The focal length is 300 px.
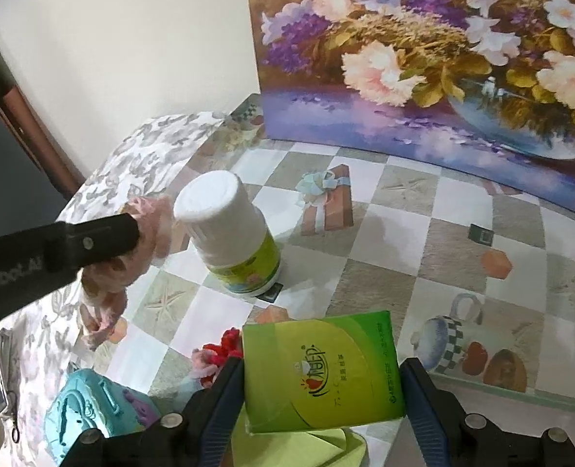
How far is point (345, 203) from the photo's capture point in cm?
29.9

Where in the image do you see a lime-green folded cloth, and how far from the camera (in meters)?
(300, 465), 0.155 meters

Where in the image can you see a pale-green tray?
(558,400)

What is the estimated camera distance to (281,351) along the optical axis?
0.11 m

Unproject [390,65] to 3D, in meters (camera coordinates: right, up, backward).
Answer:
(0.099, 0.180, -0.264)

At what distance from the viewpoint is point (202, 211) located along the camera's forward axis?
0.614ft

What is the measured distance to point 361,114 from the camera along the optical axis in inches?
12.49

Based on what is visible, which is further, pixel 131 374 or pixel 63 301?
pixel 63 301

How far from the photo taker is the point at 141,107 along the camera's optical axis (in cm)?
62.1

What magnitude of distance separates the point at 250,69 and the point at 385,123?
257mm

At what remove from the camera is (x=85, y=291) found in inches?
4.74

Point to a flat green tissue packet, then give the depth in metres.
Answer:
[322,372], 0.104 metres

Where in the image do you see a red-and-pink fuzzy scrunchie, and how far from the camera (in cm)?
(216, 354), 21.3 cm

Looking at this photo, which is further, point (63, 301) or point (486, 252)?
point (63, 301)

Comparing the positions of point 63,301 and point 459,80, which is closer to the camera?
point 459,80

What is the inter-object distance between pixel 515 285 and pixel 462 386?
0.360 feet

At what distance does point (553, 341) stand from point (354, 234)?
207 mm

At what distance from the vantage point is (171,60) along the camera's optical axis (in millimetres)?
484

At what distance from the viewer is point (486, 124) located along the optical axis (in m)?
0.25

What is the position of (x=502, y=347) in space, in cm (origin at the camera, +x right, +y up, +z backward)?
(16.6, -8.2, -17.5)

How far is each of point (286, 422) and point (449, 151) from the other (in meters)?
0.31
